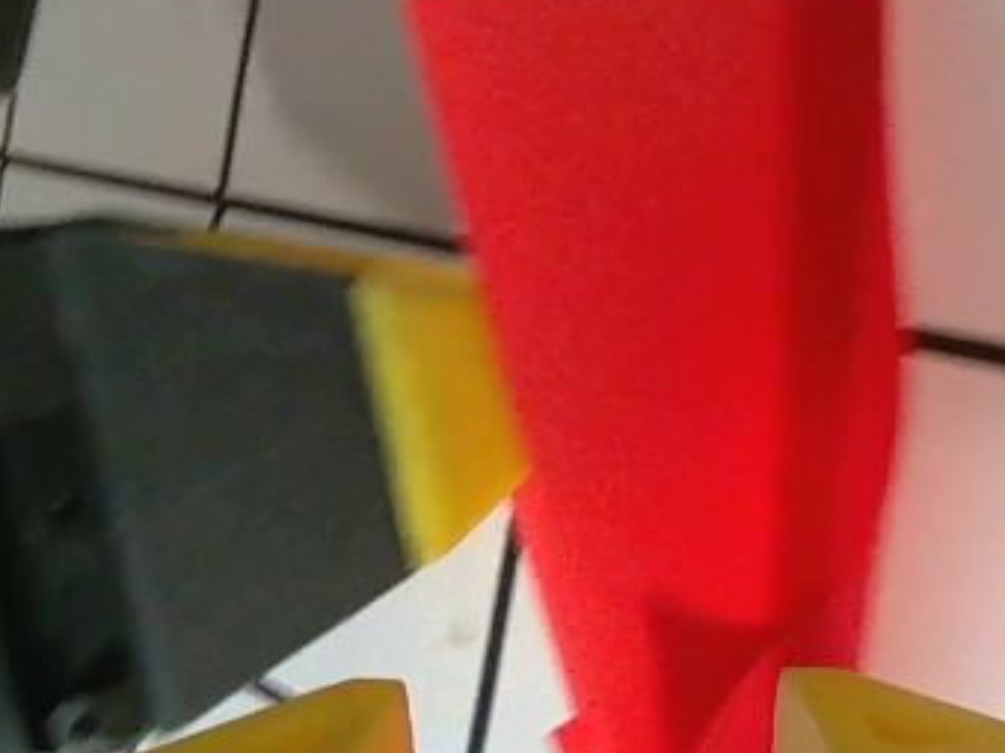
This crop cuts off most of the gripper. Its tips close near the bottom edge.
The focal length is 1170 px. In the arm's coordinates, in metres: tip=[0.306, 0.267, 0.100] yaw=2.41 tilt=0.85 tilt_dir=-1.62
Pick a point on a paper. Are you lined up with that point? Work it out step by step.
Paper: pixel (680, 262)
Where the gripper would land if lowered straight down: (957, 624)
Offset right in the image ≈ -0.017 m
Offset up in the image ≈ 0.048 m
Image right, in the arm's axes = (cos(yaw), sin(yaw)) = (cos(2.41), sin(2.41)) = (-0.744, 0.668)
Image up, in the arm's axes = (-sin(yaw), cos(yaw)) = (-0.668, -0.744)
Move = offset right × image right + offset up × image up = -0.017 × (-0.744, 0.668) + 0.048 × (-0.668, -0.744) = (-0.019, -0.047) m
New position = tip + move = (0.306, 0.267) + (-0.019, -0.047) = (0.287, 0.220) m
Distance to move = √((-0.019)² + (-0.047)²) = 0.051 m
Lined up (within 0.02 m)? 0.051 ≥ 0.02, so no
